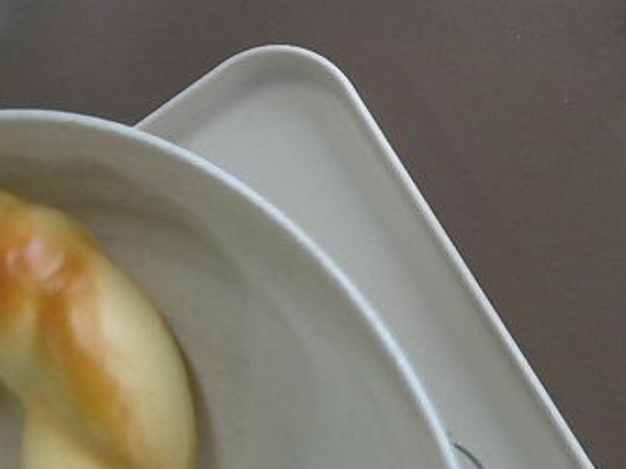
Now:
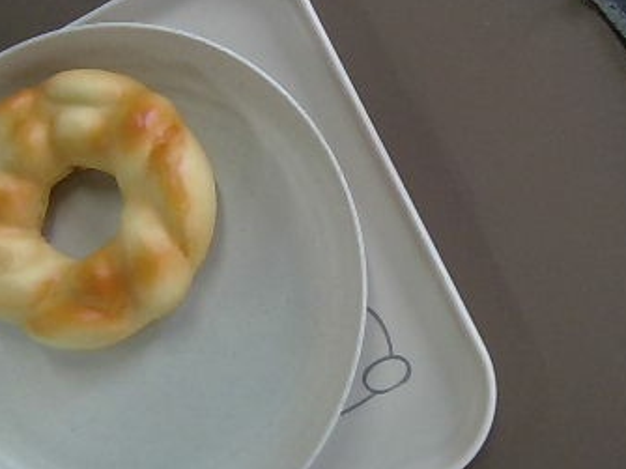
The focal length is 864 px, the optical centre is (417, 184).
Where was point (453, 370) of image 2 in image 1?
out of view
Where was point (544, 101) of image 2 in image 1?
out of view
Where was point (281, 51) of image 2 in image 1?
[334, 156]
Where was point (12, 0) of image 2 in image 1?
hidden
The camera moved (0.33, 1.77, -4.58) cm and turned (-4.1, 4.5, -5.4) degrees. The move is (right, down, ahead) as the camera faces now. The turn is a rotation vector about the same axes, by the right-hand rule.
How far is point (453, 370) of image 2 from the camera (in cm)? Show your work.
In image 1: out of view, so can't triangulate
Depth: about 31.7 cm
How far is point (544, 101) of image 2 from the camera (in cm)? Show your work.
In image 1: out of view, so can't triangulate
Depth: about 32.5 cm
